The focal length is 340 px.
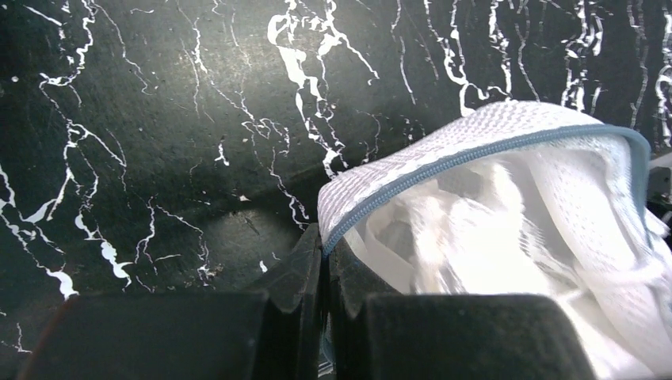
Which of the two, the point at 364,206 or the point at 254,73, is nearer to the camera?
the point at 364,206

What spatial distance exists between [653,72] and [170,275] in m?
0.52

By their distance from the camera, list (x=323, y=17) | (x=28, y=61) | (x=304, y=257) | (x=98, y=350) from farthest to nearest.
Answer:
(x=323, y=17), (x=28, y=61), (x=304, y=257), (x=98, y=350)

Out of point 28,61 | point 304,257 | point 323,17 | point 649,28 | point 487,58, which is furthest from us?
point 649,28

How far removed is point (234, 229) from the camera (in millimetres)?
257

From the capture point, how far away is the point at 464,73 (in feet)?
0.97

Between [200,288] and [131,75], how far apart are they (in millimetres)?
156

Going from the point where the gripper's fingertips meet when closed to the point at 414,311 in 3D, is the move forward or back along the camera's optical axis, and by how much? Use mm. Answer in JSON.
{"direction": "back", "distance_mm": 117}

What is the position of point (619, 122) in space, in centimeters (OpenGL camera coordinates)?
(31.4, 7.7, -36.7)

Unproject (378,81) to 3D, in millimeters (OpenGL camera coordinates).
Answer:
(38, 88, -271)

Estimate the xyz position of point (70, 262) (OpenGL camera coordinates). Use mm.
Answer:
(-174, -46, -227)

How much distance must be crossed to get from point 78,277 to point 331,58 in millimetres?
236

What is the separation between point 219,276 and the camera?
0.26m

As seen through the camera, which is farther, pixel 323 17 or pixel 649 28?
pixel 649 28

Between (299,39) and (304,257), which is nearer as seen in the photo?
(304,257)

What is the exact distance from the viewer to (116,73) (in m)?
0.21

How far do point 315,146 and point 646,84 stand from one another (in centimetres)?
38.0

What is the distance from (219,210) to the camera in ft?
0.83

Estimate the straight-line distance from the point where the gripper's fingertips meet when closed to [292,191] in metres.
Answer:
0.12

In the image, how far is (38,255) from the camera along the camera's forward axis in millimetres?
220

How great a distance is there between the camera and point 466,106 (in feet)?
0.99

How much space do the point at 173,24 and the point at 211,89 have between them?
0.04 m

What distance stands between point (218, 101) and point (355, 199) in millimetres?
165

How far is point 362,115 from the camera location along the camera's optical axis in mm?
272

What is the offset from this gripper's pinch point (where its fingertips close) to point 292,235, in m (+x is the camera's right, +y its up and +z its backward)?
(-0.028, -0.016, -0.123)

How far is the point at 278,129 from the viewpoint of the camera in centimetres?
25.4

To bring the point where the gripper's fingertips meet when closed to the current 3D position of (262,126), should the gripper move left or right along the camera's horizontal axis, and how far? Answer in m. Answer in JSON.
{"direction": "left", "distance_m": 0.047}
